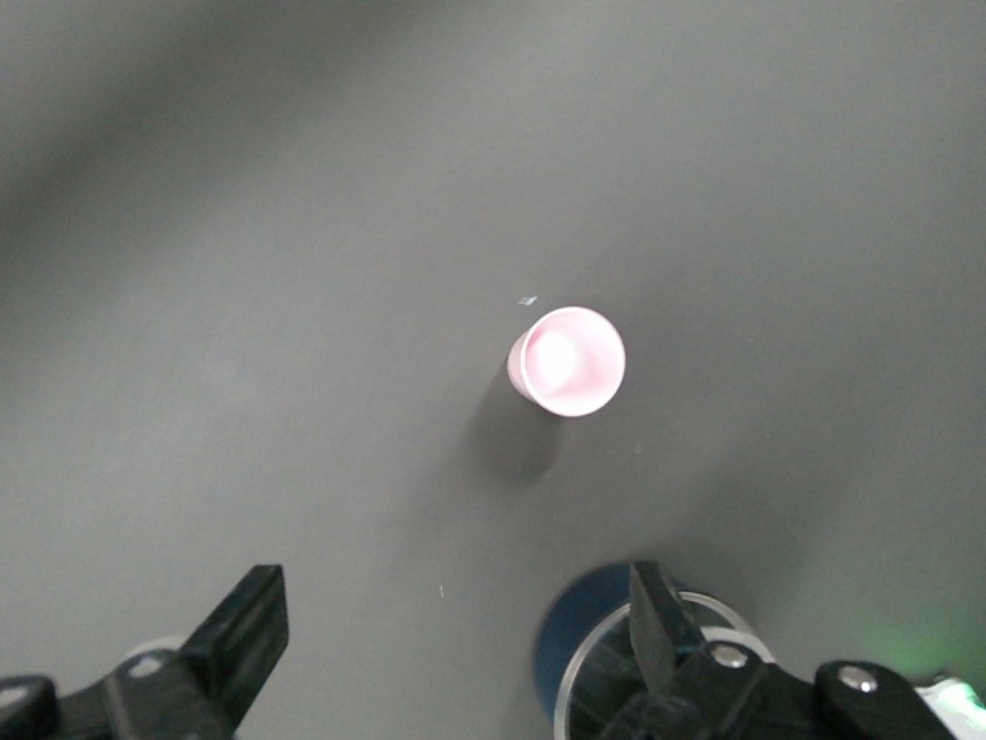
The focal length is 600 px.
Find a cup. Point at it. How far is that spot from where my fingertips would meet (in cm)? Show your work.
Where the fingertips would meet: at (460, 602), depth: about 16.4 cm
Cup: at (569, 363), depth: about 46.2 cm
Ahead = object depth - fingertip depth = 46.2 - 16.4 = 29.8 cm
Right of the fingertips: about 6.5 cm
Down from the fingertips: about -7.3 cm
Total distance = sqrt(ahead^2 + right^2 + down^2) = sqrt(29.8^2 + 6.5^2 + (-7.3)^2) = 31.4 cm
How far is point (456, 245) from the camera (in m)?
0.480
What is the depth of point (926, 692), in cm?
57.7
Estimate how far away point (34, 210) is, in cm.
41.2
